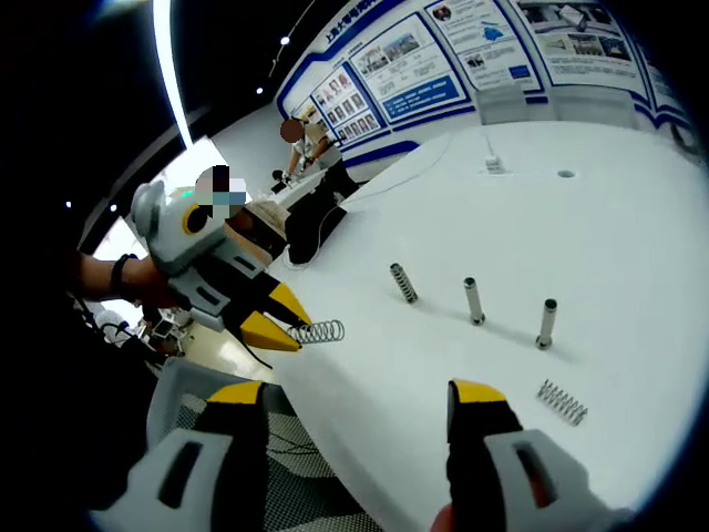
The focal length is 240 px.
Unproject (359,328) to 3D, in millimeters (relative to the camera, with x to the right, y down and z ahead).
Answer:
(1, 72, 307)

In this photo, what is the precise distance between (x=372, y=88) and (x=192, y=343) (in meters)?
4.384

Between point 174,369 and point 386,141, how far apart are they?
3201 mm

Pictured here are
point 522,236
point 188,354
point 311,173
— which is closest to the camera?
point 522,236

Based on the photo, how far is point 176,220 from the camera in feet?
0.451

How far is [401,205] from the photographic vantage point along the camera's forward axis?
21.10 inches

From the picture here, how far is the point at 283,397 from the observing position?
286mm

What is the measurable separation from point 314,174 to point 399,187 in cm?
187.5

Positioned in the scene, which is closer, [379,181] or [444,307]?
[444,307]

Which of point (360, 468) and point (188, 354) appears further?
point (188, 354)

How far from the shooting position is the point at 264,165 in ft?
12.555

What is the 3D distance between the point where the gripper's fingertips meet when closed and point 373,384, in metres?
0.119

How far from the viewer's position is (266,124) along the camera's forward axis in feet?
11.990

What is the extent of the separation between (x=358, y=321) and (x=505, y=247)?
22.9 cm

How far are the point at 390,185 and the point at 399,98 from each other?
2190 millimetres

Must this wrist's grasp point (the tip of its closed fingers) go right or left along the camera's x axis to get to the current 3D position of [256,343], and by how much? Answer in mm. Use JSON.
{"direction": "left", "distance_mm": 84}

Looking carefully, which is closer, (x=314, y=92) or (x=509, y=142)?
(x=509, y=142)

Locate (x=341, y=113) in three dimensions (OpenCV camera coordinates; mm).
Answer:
(-248, -2325, 2790)

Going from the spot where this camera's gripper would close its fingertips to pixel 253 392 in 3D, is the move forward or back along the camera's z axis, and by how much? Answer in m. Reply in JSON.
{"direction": "back", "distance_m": 0.042}

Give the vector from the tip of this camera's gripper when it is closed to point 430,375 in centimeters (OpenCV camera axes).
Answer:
(6.6, 3.7, 8.0)

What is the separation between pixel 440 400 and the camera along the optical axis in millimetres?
180

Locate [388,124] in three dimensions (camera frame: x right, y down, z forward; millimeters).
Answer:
(367, -1877, 2478)

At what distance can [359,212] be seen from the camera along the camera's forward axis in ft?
2.120

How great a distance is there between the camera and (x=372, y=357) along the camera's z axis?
0.259 m

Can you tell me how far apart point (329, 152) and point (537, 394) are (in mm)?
2567

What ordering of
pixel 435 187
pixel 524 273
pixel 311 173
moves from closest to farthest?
1. pixel 524 273
2. pixel 435 187
3. pixel 311 173

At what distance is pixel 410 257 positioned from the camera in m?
0.367
